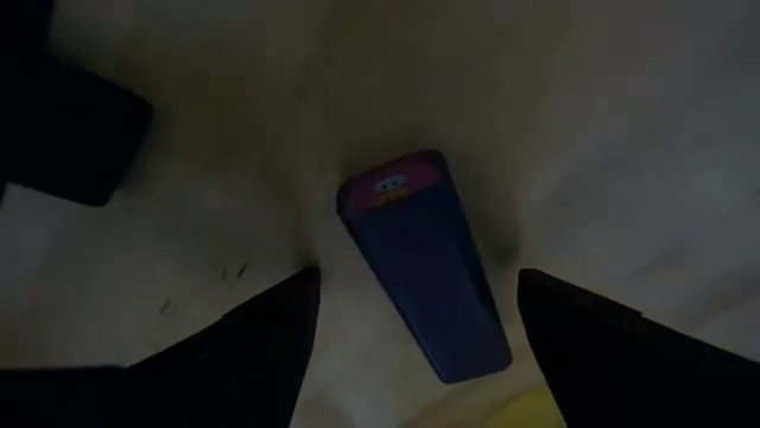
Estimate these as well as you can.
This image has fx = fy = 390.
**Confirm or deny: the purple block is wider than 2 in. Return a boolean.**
False

